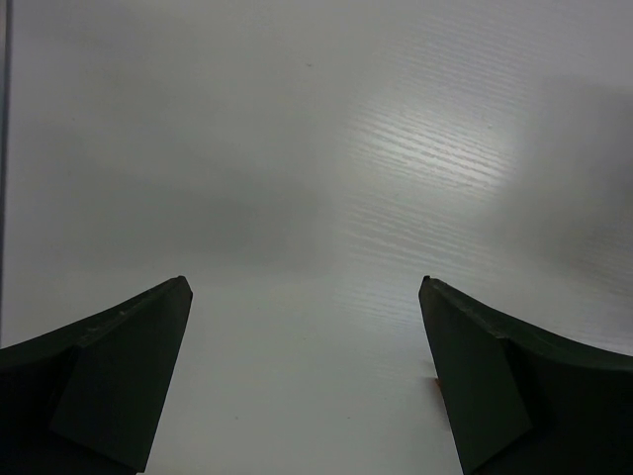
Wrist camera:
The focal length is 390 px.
Estimate how far from the lens the point at (404, 419) is. (Unit: cm)
30.7
Distance of the point at (402, 236) from the lens? (Unit: cm)
25.8
Which is the more faraway one, the point at (421, 371) or the point at (418, 129)?
point at (421, 371)
